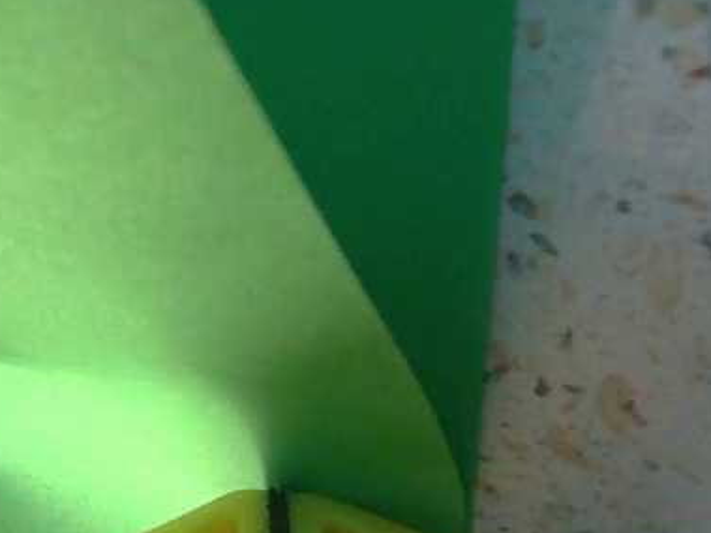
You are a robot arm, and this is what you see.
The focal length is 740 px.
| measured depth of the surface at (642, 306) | 6.3cm |
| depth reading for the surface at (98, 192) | 8.8cm |
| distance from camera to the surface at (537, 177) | 6.4cm |
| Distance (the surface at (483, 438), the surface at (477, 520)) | 1.0cm |
